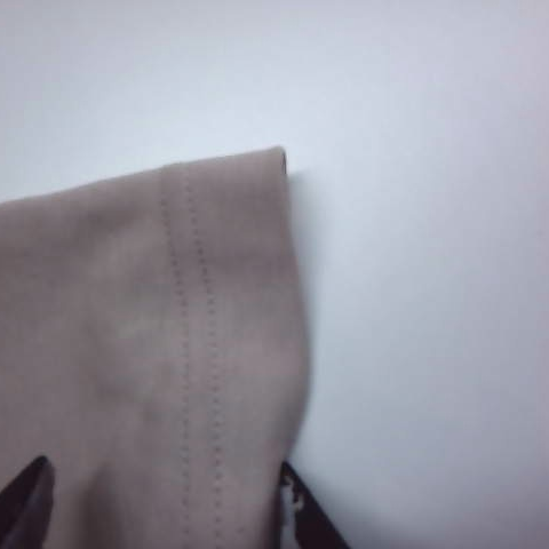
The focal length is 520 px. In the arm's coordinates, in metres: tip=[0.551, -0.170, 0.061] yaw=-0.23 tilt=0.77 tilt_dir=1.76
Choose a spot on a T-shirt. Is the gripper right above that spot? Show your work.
T-shirt: pixel (201, 366)
Going straight down, the gripper lands at: (177, 469)
Gap right in the picture ~ 0.004 m
Gap up in the picture ~ 0.019 m
Picture right, in the arm's axes = (cos(yaw), sin(yaw)) = (cos(-0.23), sin(-0.23)) = (0.974, -0.228)
Picture up, in the arm's axes = (-sin(yaw), cos(yaw)) = (0.228, 0.974)
Move = gap right * picture right + gap up * picture up = 0.004 * (0.974, -0.228) + 0.019 * (0.228, 0.974) = (0.008, 0.018) m
New position = tip + move = (0.551, -0.170) + (0.008, 0.018) = (0.559, -0.152) m
Distance to move = sqrt(0.008**2 + 0.018**2) = 0.01970 m
Lined up (within 0.02 m)? 0.01970 < 0.02, so yes
